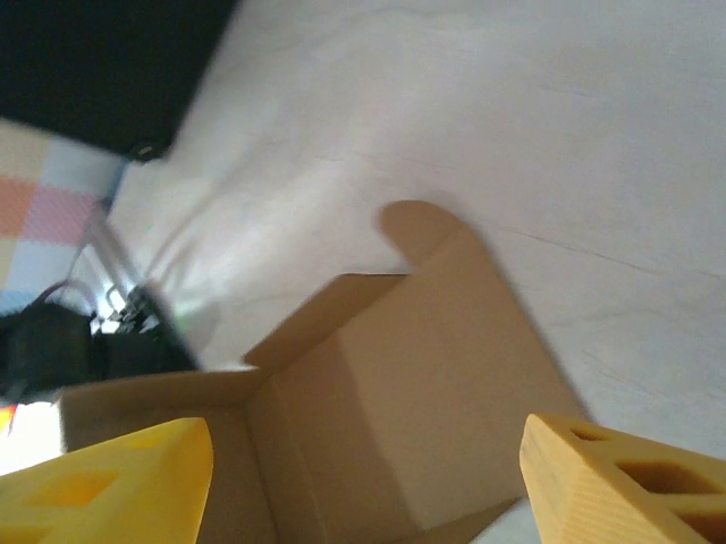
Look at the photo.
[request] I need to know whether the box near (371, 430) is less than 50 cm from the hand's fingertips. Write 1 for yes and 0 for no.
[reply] 1
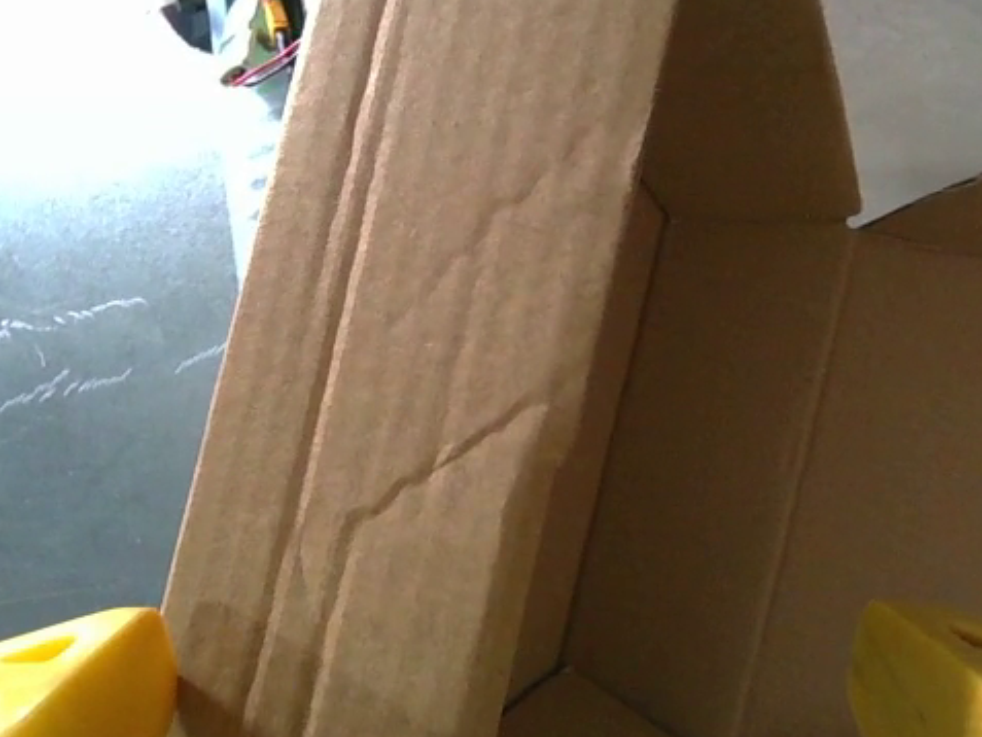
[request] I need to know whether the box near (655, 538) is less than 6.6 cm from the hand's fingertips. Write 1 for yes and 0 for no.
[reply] 0
